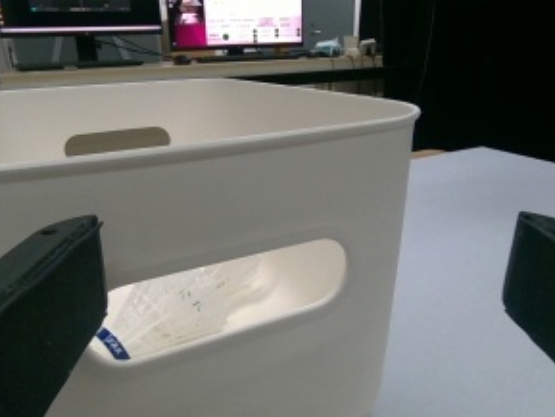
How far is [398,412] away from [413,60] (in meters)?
1.50

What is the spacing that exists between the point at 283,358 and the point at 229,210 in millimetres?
65

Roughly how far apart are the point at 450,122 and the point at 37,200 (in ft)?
5.12

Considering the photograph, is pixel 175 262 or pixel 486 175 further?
pixel 486 175

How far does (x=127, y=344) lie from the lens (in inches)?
9.43

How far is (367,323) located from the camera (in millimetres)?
172

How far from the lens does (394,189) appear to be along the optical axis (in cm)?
15.6

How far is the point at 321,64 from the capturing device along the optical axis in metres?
1.67

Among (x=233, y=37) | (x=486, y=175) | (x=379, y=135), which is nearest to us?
(x=379, y=135)

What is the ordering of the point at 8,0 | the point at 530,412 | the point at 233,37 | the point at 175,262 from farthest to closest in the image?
1. the point at 233,37
2. the point at 8,0
3. the point at 530,412
4. the point at 175,262

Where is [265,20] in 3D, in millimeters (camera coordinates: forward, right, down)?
(1802, -51, -820)

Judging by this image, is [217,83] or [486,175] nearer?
[217,83]

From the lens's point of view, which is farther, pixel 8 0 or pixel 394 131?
pixel 8 0

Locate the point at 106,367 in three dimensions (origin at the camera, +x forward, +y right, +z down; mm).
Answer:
(120, -50, 47)

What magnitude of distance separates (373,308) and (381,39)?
1612 mm

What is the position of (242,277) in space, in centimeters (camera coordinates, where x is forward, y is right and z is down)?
(30.8, -2.6, 5.1)

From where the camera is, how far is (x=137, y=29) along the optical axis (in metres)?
1.59

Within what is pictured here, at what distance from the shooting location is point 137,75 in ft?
4.49

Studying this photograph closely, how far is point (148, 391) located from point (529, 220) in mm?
116

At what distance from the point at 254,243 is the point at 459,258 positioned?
0.28 meters

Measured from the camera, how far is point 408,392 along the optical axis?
221mm

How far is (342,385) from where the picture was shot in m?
0.18

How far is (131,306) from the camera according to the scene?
0.28m
